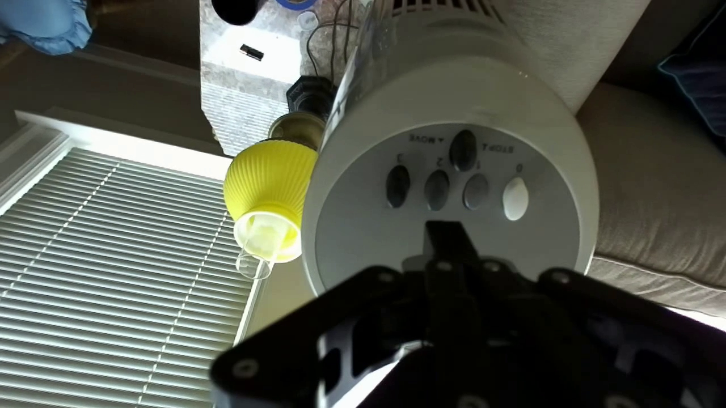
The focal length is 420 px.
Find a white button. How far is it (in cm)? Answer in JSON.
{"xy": [515, 199], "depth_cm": 18.6}
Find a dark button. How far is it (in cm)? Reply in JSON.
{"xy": [399, 180], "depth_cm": 18.7}
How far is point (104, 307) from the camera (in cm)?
83.4
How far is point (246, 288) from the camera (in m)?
0.941
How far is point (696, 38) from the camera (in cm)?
79.2
